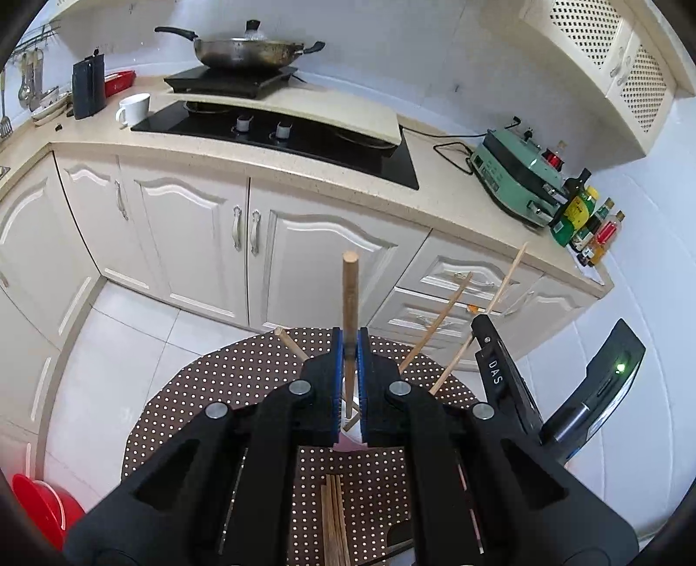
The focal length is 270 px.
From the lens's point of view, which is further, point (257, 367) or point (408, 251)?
point (408, 251)

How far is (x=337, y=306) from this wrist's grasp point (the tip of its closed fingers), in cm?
67.5

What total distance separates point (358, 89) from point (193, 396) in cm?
99.2

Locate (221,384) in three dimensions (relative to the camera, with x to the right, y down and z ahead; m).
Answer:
(-0.160, 0.144, 0.286)

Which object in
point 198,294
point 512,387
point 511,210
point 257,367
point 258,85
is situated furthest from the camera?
point 198,294

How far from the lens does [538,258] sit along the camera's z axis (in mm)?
576

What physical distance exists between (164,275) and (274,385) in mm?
734

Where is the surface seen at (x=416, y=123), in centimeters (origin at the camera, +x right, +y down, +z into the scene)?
(24.6, -53.4, 86.2)

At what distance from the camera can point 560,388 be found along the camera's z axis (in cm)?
74.5

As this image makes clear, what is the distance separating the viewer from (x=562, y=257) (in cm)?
64.7

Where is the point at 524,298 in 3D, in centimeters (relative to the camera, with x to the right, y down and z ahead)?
(54.4, 8.9, 70.6)

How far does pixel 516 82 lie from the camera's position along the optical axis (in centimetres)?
67.2

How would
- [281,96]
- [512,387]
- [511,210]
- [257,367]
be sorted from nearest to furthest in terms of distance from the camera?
[512,387] < [257,367] < [281,96] < [511,210]

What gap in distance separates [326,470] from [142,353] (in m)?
0.98

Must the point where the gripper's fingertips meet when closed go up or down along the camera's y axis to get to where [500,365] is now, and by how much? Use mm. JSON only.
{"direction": "down", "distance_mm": 24}

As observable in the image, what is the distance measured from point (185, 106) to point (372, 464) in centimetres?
92.2

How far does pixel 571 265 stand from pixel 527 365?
572 millimetres

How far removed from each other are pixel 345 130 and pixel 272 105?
0.680 feet

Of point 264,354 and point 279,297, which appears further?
point 279,297

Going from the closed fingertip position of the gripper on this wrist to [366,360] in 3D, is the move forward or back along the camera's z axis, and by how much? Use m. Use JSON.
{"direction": "back", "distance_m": 0.035}

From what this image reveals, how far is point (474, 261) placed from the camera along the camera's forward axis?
0.62m

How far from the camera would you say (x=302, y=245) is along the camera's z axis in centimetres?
62.6

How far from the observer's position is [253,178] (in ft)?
1.63

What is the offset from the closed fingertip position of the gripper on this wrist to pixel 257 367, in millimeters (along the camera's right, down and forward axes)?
(-119, 92, 187)

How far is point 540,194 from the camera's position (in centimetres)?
57.8

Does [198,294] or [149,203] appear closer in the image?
[149,203]

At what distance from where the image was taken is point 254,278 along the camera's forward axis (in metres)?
0.73
